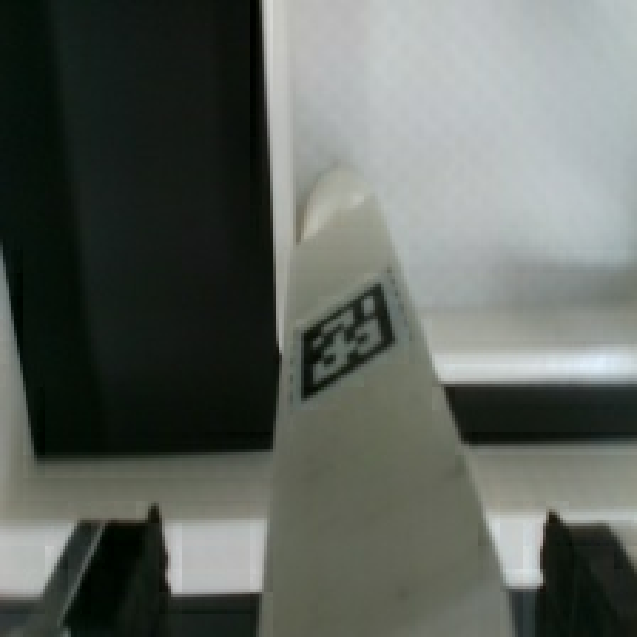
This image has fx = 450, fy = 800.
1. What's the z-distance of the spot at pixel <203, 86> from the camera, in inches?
7.0
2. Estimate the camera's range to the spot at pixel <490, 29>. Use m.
0.172
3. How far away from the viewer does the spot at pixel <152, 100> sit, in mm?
178
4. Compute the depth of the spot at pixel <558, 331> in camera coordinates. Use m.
0.192
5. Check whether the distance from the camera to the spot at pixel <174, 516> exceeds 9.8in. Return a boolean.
false
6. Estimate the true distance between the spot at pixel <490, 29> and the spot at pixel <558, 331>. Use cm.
7.7
